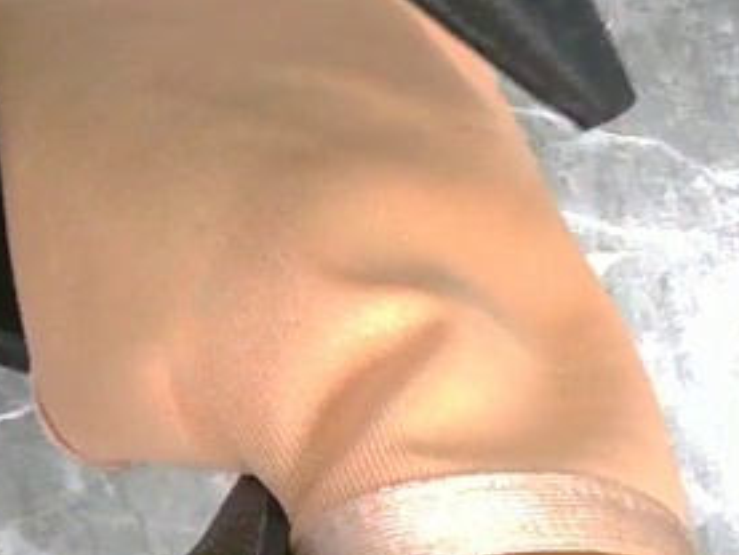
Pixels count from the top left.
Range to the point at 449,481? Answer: about 10.7 cm
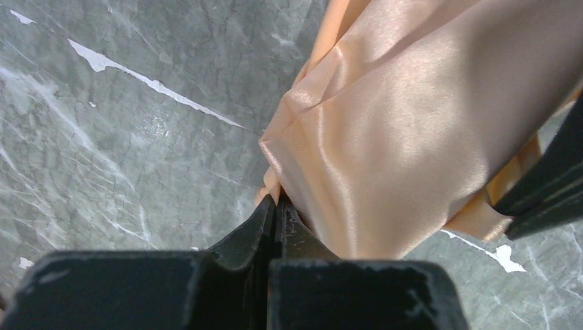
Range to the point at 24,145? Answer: about 18.4 cm
